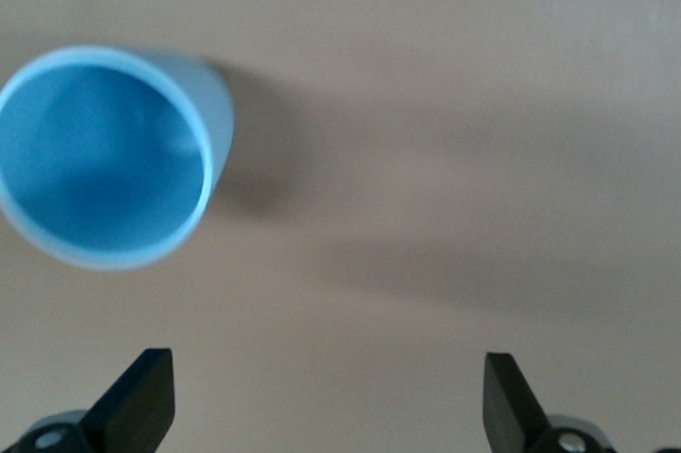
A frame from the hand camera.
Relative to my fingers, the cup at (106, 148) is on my left.
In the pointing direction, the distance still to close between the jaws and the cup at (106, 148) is 10.5 cm.
